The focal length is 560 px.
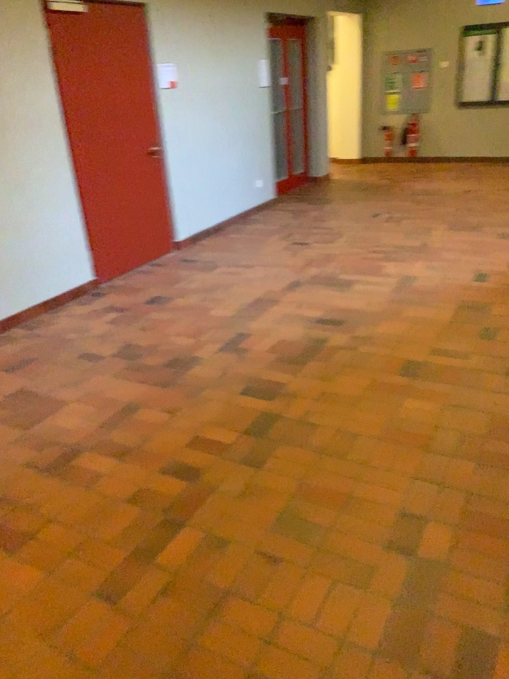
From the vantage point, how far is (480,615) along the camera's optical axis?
68.1 inches

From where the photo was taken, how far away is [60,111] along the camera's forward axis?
432 centimetres

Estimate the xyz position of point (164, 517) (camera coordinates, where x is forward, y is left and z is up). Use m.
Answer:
(2.20, 0.35, -0.72)

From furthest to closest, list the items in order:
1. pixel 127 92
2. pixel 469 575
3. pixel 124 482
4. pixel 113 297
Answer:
pixel 127 92, pixel 113 297, pixel 124 482, pixel 469 575

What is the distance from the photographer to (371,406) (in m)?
2.84

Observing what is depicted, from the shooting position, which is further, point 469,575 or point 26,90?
point 26,90

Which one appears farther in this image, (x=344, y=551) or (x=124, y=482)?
(x=124, y=482)

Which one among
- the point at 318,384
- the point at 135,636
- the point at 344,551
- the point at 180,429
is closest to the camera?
the point at 135,636

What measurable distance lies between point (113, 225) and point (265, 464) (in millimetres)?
3184

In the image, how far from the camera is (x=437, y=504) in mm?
2174

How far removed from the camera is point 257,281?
4.64 m

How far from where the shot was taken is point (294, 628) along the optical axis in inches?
67.8

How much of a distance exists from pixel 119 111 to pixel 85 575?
3.98 m

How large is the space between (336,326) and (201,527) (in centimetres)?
192

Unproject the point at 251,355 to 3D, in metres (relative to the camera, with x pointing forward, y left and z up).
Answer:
(3.43, 0.01, -0.14)

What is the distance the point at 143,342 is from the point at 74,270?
133cm

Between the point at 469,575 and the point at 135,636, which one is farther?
the point at 469,575

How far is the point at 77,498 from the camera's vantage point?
234cm

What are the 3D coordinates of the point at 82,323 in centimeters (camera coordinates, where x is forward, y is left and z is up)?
(407, 123, 6)

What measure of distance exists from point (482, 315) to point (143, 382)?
7.36 feet

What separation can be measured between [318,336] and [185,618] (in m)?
2.11

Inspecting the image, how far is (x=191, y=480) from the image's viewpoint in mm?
2402

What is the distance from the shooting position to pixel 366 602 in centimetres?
179
